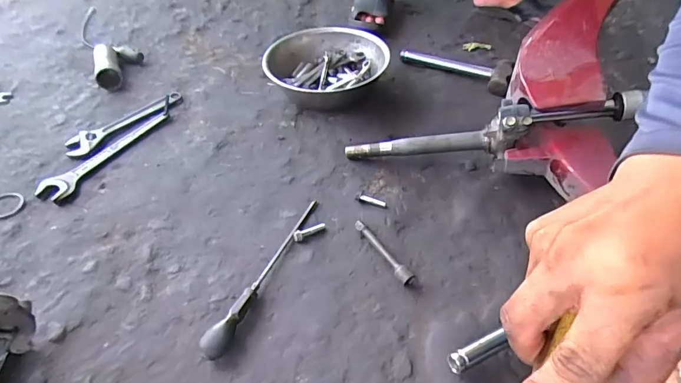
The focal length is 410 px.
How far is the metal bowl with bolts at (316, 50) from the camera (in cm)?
90.0
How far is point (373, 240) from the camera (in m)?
0.625
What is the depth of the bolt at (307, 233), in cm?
66.0
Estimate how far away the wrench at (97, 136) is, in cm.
83.0
